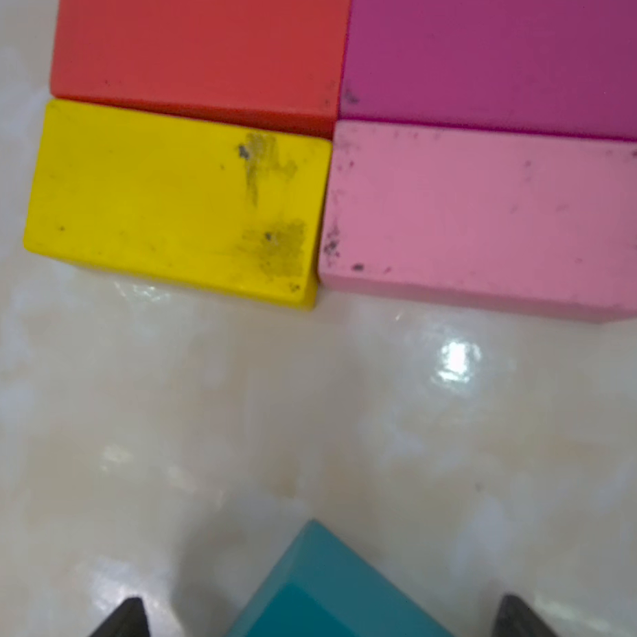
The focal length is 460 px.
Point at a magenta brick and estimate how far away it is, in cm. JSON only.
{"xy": [510, 51], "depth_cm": 8.5}
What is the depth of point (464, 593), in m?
0.10
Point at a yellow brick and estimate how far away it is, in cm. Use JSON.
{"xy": [176, 200], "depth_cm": 9.2}
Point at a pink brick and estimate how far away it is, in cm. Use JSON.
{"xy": [489, 223], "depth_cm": 8.5}
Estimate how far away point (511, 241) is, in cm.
8.5
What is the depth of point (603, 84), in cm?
8.4
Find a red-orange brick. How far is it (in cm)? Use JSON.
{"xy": [202, 44], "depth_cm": 9.2}
